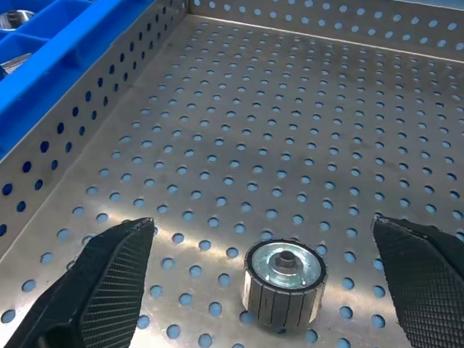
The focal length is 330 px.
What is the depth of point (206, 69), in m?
0.352
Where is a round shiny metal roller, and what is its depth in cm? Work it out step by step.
Position in the image: (285, 274)
Edge pixels: (282, 328), (287, 239)
Size in the image = sqrt((287 - 282)^2 + (328 - 239)^2) = 89 px
Physical size ≈ 5.1 cm
Distance = focal length * physical size / size in the image = 330 * 5.1 / 89 = 18.9 cm
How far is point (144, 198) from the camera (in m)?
0.249
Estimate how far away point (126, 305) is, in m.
0.079
